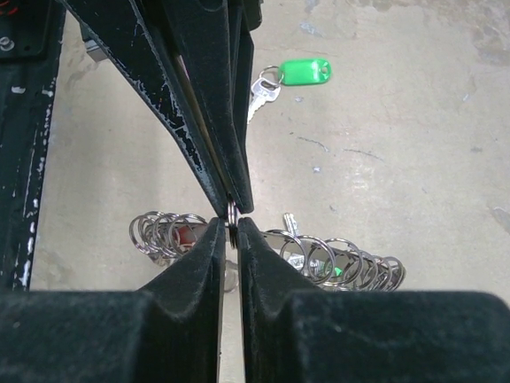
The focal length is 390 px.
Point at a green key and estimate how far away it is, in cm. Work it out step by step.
Pixel: (302, 72)
Edge pixels: (280, 73), (330, 70)
Apparent size = √((330 - 280)² + (73 - 70)²) = 50 px
Real size ≈ 4.6 cm
Depth = focal length · real size / apparent size = 390 · 4.6 / 50 = 35.9 cm
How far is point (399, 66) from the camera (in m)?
0.358
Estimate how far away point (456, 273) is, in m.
0.281
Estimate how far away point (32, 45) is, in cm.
36.7
